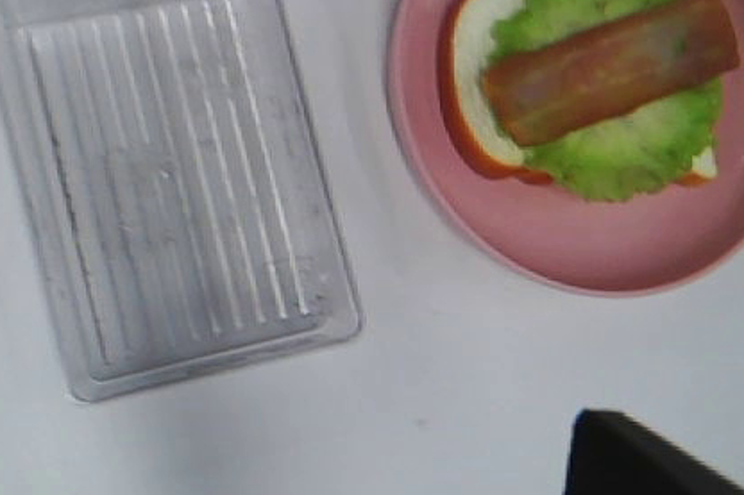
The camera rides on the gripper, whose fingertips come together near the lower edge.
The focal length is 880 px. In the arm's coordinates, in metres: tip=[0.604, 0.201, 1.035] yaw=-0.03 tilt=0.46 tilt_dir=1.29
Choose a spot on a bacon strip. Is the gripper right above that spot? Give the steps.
Bacon strip: pixel (592, 77)
Spot straight below the gripper: (164, 363)
Gap right in the picture ≈ 0.196 m
Gap up in the picture ≈ 0.138 m
Picture right, in the arm's axes = (cos(yaw), sin(yaw)) = (cos(-0.03), sin(-0.03)) = (1.000, -0.030)
Picture up, in the arm's axes = (-sin(yaw), cos(yaw)) = (0.030, 1.000)
Move = gap right × picture right + gap up × picture up = 0.196 × (1.000, -0.030) + 0.138 × (0.030, 1.000) = (0.200, 0.132) m
New position = tip + move = (0.604, 0.201) + (0.200, 0.132) = (0.804, 0.333) m
Distance to move = √(0.200² + 0.132²) = 0.240 m
Lined up (within 0.02 m)? 0.240 ≥ 0.02, so no
